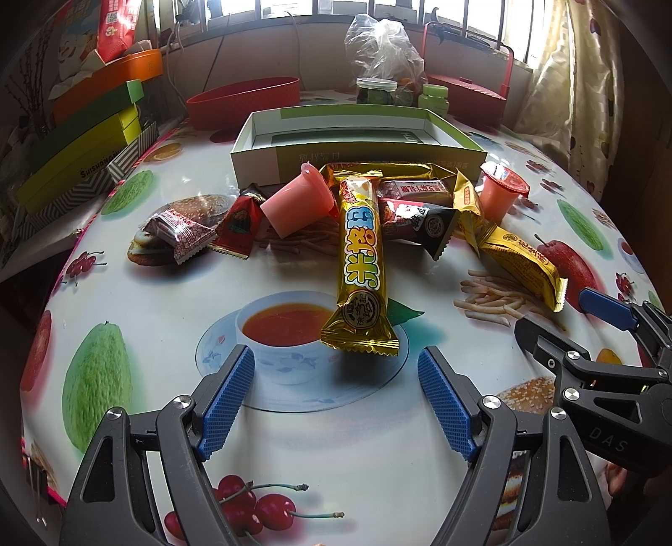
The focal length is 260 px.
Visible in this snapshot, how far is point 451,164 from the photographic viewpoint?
21.4 centimetres

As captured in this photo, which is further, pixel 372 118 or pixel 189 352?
pixel 372 118

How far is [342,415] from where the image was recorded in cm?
10.5

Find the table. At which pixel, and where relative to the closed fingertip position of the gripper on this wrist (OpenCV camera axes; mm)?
[357, 453], offset (10, 39, -36)

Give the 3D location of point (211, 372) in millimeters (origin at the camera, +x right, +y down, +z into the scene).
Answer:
(-62, 45, 115)

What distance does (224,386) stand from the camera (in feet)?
0.268

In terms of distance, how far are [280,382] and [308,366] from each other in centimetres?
1.6

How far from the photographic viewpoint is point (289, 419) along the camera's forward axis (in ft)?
0.340

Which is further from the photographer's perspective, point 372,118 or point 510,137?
point 510,137

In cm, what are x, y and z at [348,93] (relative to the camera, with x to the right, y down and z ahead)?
(3.3, -44.3, 48.5)

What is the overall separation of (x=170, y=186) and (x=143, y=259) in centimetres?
10.8

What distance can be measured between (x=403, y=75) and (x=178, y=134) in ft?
1.481

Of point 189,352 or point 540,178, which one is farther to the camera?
point 540,178

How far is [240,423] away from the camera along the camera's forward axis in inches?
3.98

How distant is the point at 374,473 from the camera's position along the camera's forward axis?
0.089m

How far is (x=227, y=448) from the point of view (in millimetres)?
93

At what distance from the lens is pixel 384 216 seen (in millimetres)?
160

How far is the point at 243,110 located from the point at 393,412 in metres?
0.418
